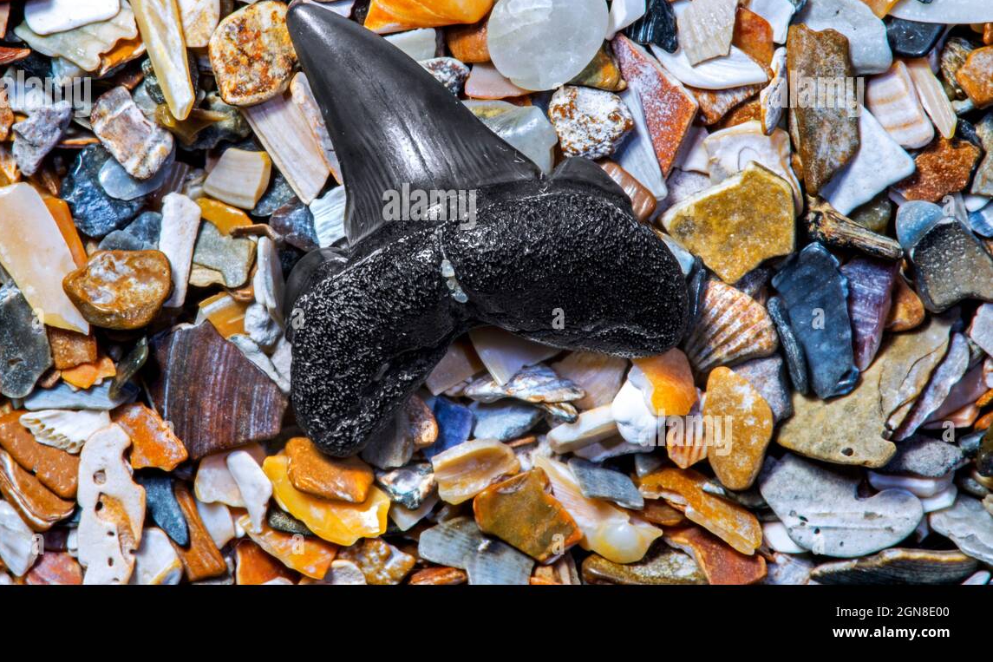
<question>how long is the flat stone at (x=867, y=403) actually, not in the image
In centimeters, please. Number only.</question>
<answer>1.1</answer>
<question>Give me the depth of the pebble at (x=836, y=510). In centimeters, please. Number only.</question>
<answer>7.6</answer>
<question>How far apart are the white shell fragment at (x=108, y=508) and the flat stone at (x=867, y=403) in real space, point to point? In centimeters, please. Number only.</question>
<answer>4.6</answer>
